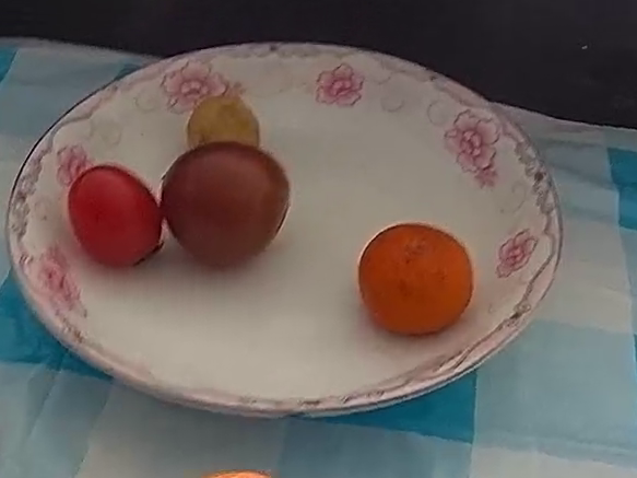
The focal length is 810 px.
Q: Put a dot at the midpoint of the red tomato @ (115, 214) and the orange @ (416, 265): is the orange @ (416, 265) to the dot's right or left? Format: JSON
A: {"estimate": "right"}
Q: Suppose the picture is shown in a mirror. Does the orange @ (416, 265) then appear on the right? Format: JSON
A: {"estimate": "no"}
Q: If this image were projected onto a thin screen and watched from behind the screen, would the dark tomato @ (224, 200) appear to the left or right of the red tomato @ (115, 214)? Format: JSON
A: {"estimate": "left"}
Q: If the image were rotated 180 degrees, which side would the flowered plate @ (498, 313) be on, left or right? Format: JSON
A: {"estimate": "left"}
